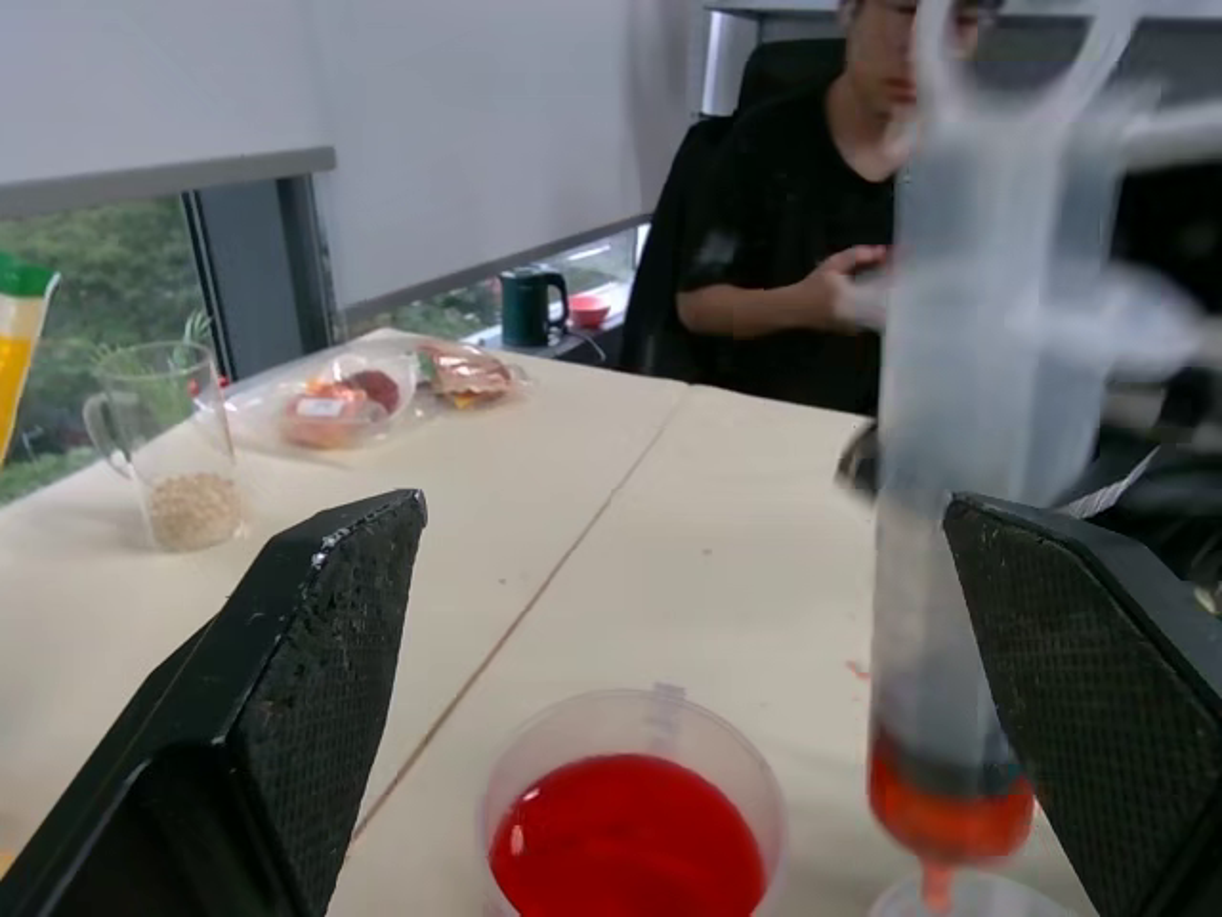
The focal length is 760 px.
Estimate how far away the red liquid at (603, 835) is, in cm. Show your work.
True span ≈ 8.0 cm
Endpoints: (497, 835), (751, 835)
Span in the image = 751 − 497 = 254 px
Distance from the camera = focal length × true span ÷ span in the image = 760 × 8.0 ÷ 254 = 23.9 cm
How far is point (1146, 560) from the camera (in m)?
0.072
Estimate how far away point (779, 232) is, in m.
0.937
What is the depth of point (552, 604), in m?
0.458
